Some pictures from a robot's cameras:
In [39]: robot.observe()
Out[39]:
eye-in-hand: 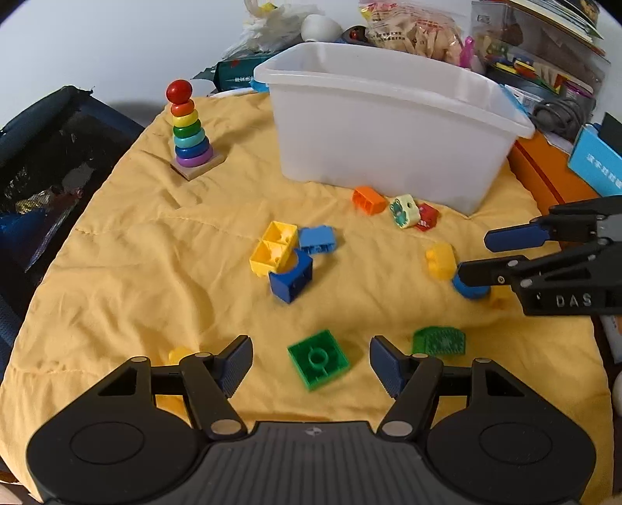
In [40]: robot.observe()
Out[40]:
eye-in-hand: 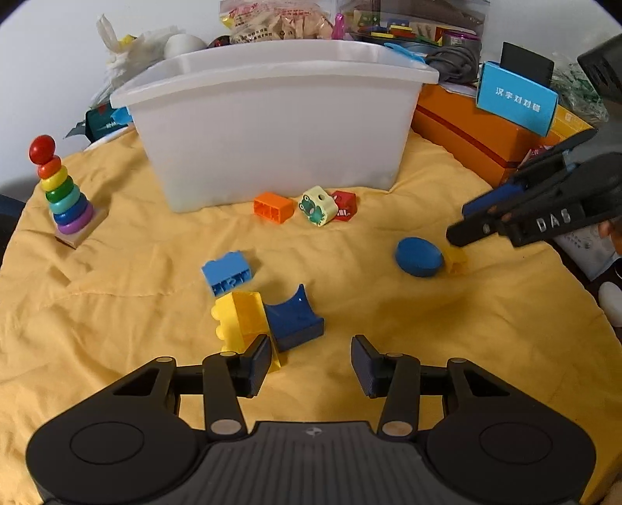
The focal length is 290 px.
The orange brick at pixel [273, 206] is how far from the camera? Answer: 23.4 cm
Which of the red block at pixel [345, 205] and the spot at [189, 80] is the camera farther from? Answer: The red block at pixel [345, 205]
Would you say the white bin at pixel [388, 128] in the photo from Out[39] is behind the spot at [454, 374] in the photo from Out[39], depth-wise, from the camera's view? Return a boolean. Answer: True
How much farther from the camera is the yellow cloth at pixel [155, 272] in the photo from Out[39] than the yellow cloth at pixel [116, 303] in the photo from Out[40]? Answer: 5.0 cm
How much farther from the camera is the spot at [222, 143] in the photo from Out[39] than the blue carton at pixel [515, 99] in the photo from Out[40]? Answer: 14.7 cm
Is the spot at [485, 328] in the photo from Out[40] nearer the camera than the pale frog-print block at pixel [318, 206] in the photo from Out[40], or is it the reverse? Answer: The spot at [485, 328] in the photo from Out[40]
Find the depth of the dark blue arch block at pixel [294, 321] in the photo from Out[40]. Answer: 16.8 cm
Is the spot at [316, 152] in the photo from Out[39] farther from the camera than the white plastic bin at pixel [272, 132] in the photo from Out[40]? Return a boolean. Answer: True
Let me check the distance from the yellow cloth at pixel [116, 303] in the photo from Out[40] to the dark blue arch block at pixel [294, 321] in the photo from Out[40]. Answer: 13.7 cm
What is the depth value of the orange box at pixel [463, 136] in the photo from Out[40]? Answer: 31.1 cm
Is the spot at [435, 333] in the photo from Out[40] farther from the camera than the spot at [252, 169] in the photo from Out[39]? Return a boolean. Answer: False
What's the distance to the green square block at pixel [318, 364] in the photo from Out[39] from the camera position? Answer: 17.8 cm
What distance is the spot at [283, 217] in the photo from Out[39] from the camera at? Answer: 27.0 cm
